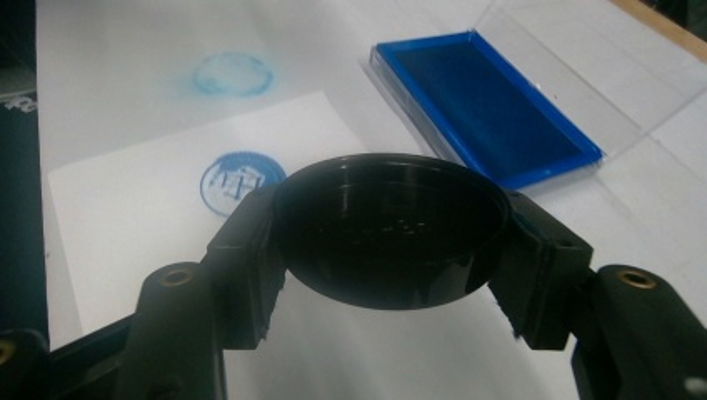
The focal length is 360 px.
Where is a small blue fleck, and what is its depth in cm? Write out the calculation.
Location: (232, 74)
Edges: (194, 74), (272, 74)
Span in the image = 272 - 194 = 78 px
Real span: about 4.9 cm
Distance = focal length * real span / span in the image = 360 * 4.9 / 78 = 22.6 cm
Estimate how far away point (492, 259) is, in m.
0.08
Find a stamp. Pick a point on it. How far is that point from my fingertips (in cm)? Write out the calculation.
Where the fingertips would meet: pixel (381, 221), depth: about 11.2 cm
Stamp: pixel (244, 170), depth: about 18.9 cm
Forward = object depth - fingertip depth = 18.9 - 11.2 = 7.7 cm
Right of the fingertips: about -6.5 cm
Down from the fingertips: about -2.2 cm
Distance = sqrt(forward^2 + right^2 + down^2) = sqrt(7.7^2 + (-6.5)^2 + (-2.2)^2) = 10.3 cm
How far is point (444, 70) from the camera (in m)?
0.24
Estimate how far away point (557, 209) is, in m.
0.20
